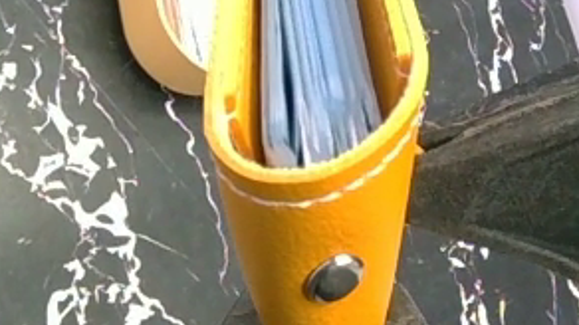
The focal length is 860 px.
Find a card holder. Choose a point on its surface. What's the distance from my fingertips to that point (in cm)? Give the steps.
Where the fingertips would meet: pixel (333, 288), depth ≈ 14.9 cm
Card holder: pixel (312, 216), depth ≈ 8.5 cm
Ahead = object depth - fingertip depth = 8.5 - 14.9 = -6.4 cm
Right of the fingertips ≈ -0.1 cm
Down from the fingertips ≈ -1.5 cm
Distance = sqrt(ahead^2 + right^2 + down^2) = sqrt((-6.4)^2 + (-0.1)^2 + (-1.5)^2) = 6.6 cm
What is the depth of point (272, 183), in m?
0.082
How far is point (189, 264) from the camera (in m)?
0.443
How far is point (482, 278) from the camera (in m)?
0.607
